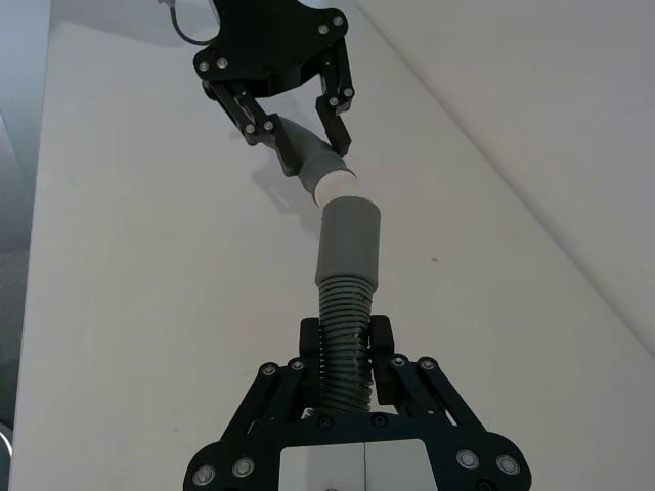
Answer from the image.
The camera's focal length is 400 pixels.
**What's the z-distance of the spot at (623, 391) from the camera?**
32.8cm

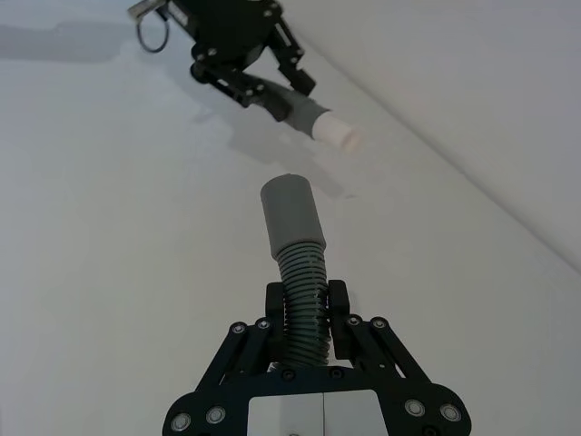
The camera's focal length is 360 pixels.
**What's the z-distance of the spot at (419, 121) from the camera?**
48.0cm

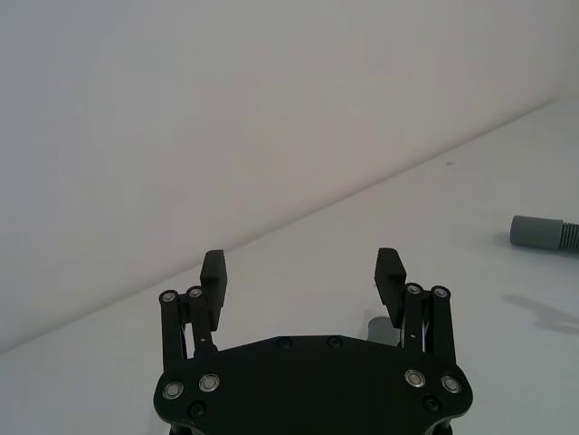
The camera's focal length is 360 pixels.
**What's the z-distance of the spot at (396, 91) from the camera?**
49.7cm

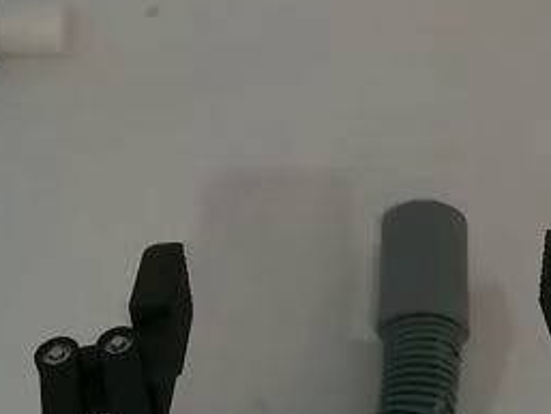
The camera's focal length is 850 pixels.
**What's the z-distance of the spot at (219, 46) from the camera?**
31.4cm

